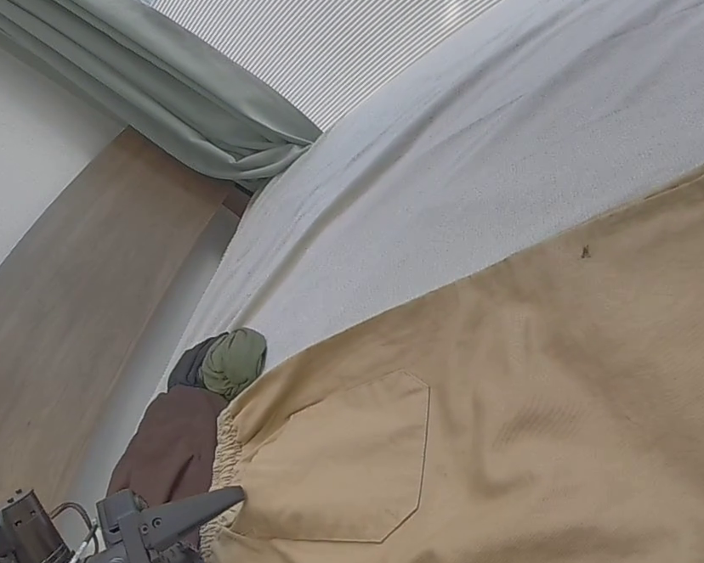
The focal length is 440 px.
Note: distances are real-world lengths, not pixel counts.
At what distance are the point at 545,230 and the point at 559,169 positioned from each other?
0.072 metres

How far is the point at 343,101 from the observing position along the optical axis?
138.3 centimetres

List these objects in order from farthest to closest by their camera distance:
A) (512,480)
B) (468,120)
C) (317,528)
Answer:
1. (468,120)
2. (317,528)
3. (512,480)

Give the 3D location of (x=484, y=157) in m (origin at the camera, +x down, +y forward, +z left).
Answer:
(-0.132, 0.450, -0.132)

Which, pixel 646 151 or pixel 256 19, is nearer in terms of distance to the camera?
pixel 646 151

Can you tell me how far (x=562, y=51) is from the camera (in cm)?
49.6

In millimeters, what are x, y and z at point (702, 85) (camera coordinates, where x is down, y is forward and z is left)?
(-169, 274, -255)

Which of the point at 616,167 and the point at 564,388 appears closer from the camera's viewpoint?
the point at 564,388

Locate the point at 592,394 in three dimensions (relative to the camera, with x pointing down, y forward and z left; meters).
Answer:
(0.052, 0.195, -0.120)

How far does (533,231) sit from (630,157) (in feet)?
0.295

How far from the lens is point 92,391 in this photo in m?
0.943

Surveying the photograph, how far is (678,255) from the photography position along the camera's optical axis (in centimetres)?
19.9

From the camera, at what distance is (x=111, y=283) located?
1.107 m

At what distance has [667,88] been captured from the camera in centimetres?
30.3

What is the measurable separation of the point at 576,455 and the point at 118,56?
1488mm

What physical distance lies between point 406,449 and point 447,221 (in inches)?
9.50

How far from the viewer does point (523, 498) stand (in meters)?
0.169

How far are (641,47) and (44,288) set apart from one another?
1.209 meters

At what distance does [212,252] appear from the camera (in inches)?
55.29

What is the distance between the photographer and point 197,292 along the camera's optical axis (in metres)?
1.303

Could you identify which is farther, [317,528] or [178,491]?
[178,491]

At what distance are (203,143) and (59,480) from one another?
38.88 inches

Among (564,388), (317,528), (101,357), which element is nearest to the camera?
(564,388)
